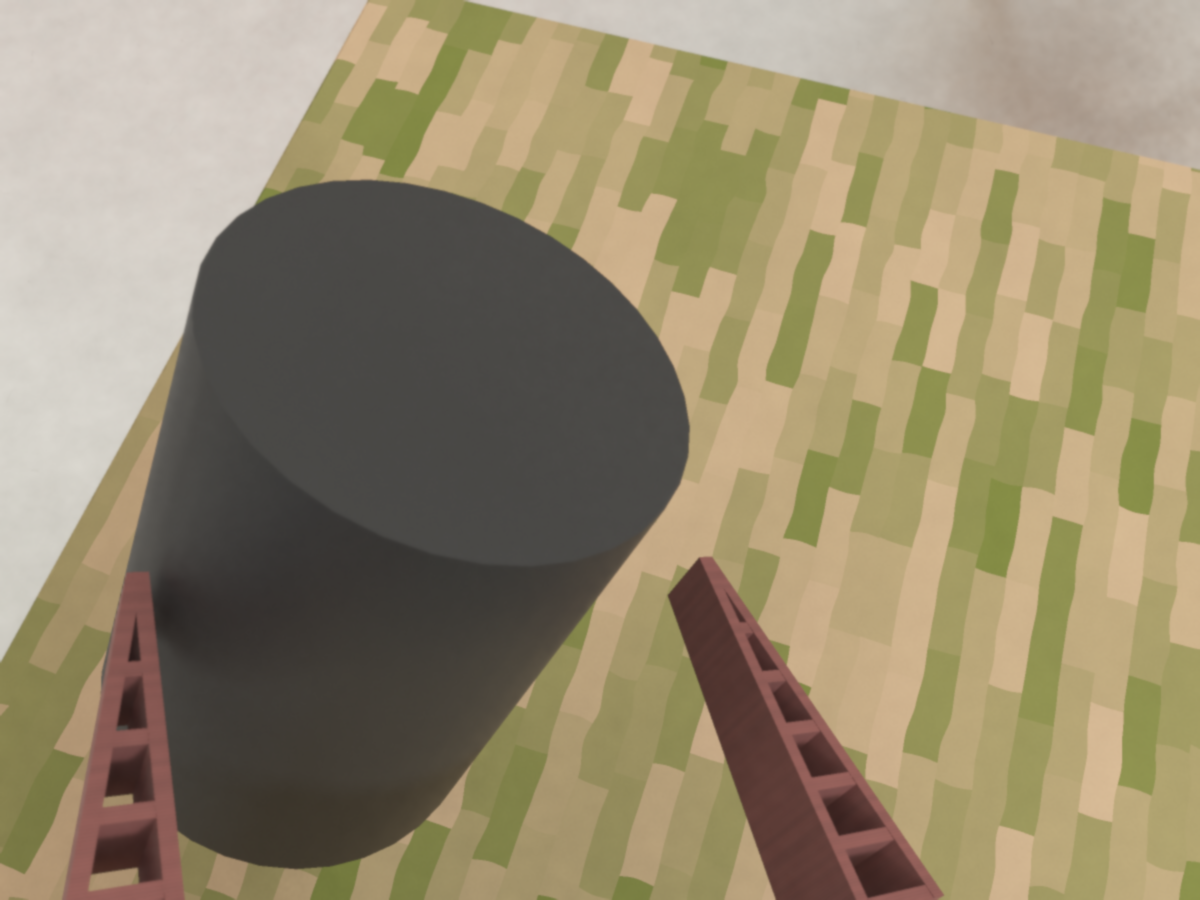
I'd like the distance from the camera to point <234, 832>. [cm] Round it.

approximately 21 cm

I'd like the distance from the camera to point <618, 472>. [cm] Round it.

approximately 17 cm

I'd like the distance from the camera to the mug near <383, 505>. [cm] Round it.

approximately 15 cm

I'd like the distance from the camera to point <448, 671>. [cm] Round it.

approximately 17 cm

I'd like the distance from the camera to point <746, 770>. [cm] Round it.

approximately 21 cm

I'd like the distance from the camera to point <639, 877>. [cm] Round it.

approximately 29 cm

depth of point <789, 773>
[cm] Round it.

approximately 20 cm

how far away is the mug near <383, 505> from point <618, 472>
[cm] Round it.

approximately 4 cm

